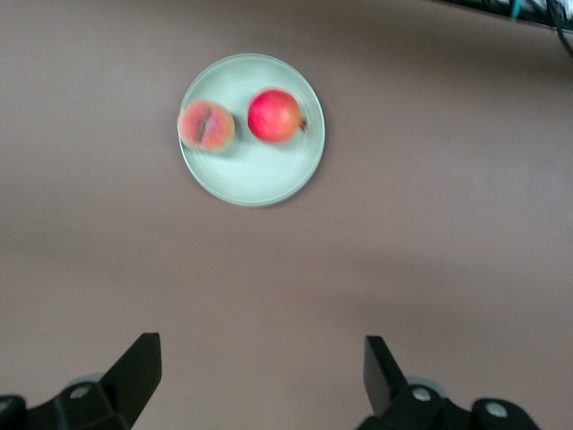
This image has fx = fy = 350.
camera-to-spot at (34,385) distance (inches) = 24.2
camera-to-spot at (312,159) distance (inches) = 21.5
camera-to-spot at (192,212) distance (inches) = 22.6
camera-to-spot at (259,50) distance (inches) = 21.4
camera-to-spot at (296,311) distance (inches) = 23.2
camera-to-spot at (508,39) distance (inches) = 21.0
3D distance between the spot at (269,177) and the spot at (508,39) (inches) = 17.0
